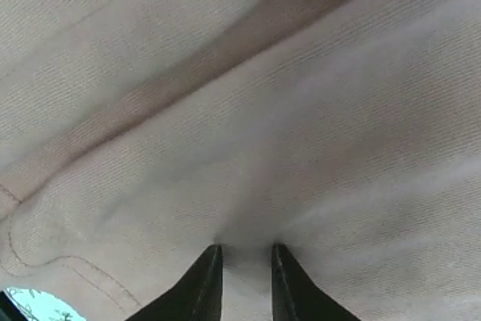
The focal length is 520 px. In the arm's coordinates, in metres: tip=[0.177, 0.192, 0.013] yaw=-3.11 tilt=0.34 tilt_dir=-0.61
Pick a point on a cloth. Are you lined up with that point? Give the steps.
Cloth: at (357, 64)
Spot straight below the gripper: (250, 245)
Error right in the picture ≈ 0.023 m
Error up in the picture ≈ 0.059 m
Picture right, in the arm's axes = (cos(yaw), sin(yaw)) = (cos(-3.11), sin(-3.11)) = (-1.000, -0.032)
Picture up, in the arm's axes = (-sin(yaw), cos(yaw)) = (0.032, -1.000)
Move = error right × picture right + error up × picture up = 0.023 × (-1.000, -0.032) + 0.059 × (0.032, -1.000) = (-0.021, -0.060) m
Target = tip + move = (0.177, 0.192) + (-0.021, -0.060) = (0.156, 0.132) m
Distance to move = √((-0.021)² + (-0.060)²) = 0.064 m
Lined up (within 0.02 m)? 0.064 ≥ 0.02, so no
